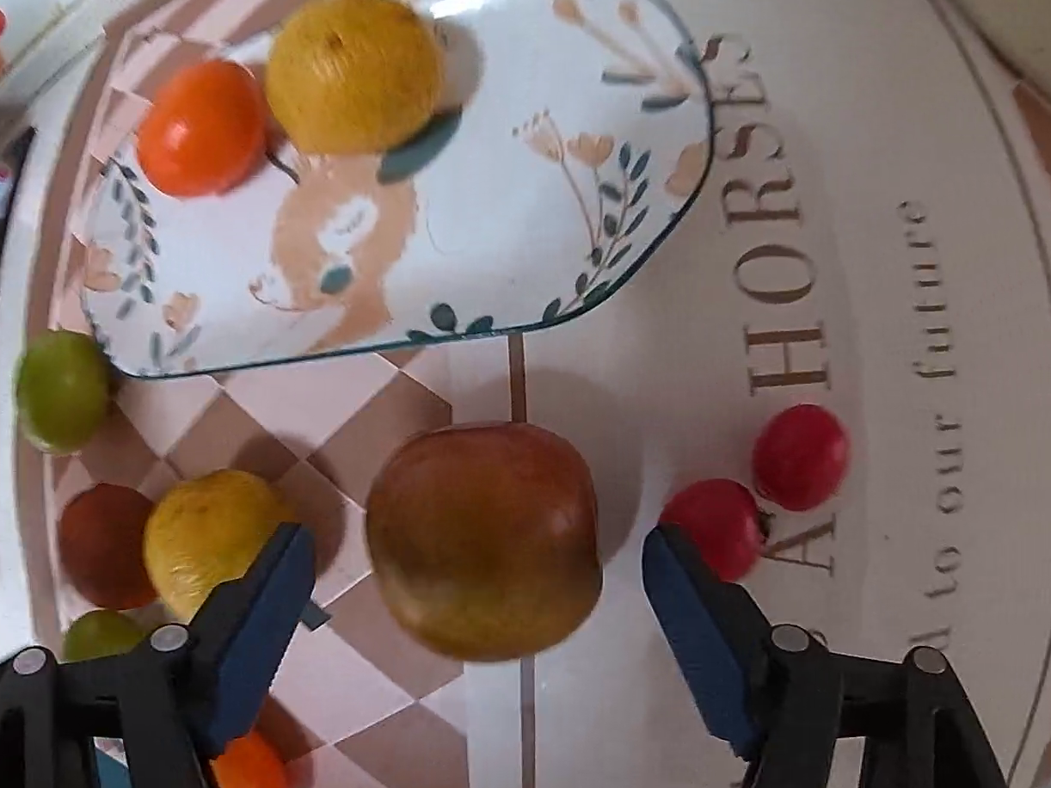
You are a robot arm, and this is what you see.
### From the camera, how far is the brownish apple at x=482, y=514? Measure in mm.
Around 110 millimetres.

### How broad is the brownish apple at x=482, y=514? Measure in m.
The brownish apple at x=482, y=514: about 0.052 metres.

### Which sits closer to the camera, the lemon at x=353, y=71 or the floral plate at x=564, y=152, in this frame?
The lemon.

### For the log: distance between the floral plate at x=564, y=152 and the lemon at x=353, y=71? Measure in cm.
Roughly 7.4 centimetres.

